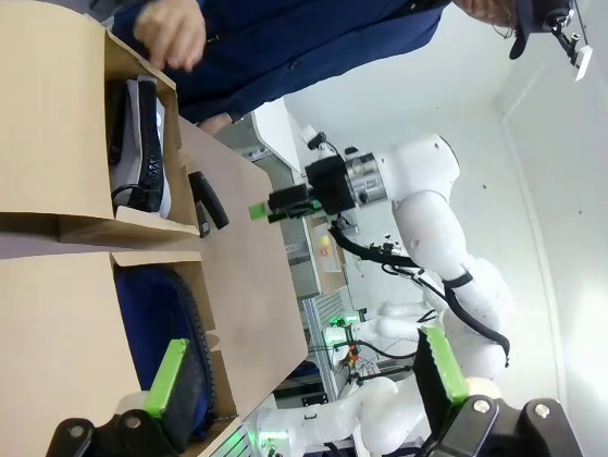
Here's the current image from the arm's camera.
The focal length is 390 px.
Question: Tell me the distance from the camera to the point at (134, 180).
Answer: 42.9 centimeters

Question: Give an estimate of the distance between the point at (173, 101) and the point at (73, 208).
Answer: 30.8 centimeters

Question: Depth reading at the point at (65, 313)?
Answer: 27.5 centimeters

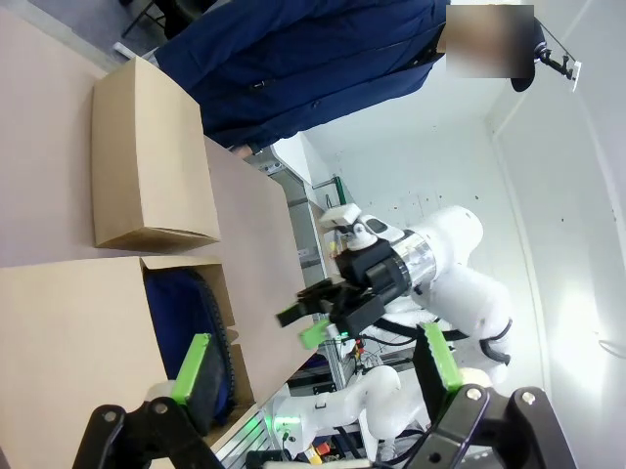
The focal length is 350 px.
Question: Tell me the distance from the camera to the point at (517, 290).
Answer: 320.5 centimeters

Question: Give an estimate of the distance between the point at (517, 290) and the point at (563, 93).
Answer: 200.3 centimeters

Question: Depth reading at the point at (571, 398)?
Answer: 244.6 centimeters

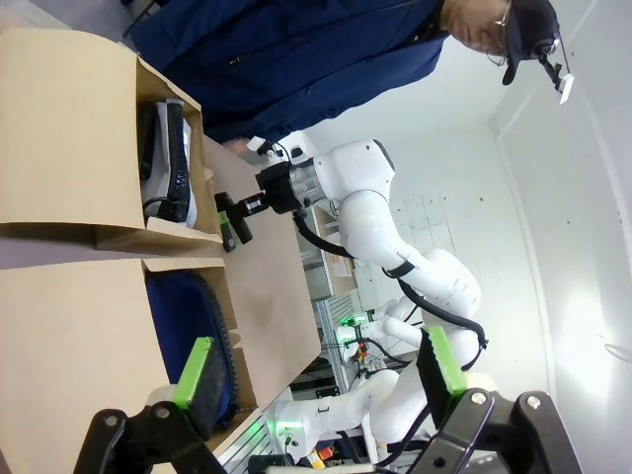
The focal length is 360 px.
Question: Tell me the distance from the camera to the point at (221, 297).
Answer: 51.7 centimeters

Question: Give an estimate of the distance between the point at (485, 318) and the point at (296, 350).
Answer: 298.8 centimeters

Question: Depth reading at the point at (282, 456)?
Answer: 79.5 centimeters

